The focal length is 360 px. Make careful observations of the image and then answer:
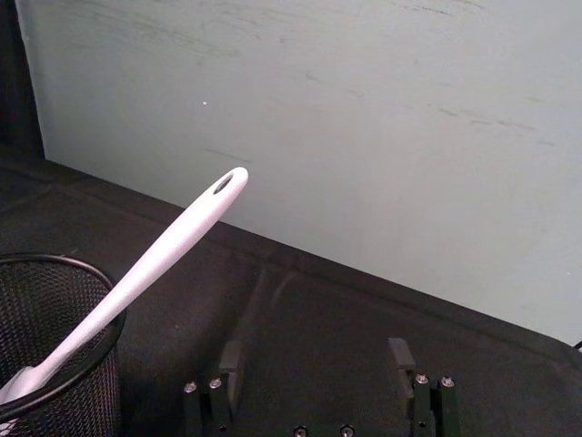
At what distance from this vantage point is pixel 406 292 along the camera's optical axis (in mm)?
370

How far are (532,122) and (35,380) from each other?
662 millimetres

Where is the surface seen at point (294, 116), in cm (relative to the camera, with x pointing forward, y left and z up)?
(65.1, -0.7, 18.7)

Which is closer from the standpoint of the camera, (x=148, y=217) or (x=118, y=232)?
(x=118, y=232)

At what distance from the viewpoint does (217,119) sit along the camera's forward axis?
69.7cm

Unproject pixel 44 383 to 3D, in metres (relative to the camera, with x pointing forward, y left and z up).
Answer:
(0.158, 0.110, -0.074)

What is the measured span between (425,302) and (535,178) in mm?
376

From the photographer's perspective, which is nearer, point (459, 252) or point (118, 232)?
point (118, 232)

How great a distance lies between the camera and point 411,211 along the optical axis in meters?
0.669

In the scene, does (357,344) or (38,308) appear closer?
(38,308)

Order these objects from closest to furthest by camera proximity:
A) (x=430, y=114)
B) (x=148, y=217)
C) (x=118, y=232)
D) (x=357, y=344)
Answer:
(x=357, y=344), (x=118, y=232), (x=148, y=217), (x=430, y=114)

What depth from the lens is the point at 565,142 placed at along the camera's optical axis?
1.793 feet

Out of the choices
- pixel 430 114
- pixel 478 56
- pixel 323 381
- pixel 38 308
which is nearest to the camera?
pixel 38 308

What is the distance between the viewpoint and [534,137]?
55.5 cm

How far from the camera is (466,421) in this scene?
26.3cm

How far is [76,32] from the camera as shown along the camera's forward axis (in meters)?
0.703

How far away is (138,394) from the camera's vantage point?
239 millimetres

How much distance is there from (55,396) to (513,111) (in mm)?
643

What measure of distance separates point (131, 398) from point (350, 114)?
20.93 inches

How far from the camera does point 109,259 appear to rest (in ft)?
1.086

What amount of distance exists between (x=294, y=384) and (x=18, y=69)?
2.775ft

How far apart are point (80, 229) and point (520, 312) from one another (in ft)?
2.523

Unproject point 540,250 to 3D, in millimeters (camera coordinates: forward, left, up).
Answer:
(633, -446, -57)
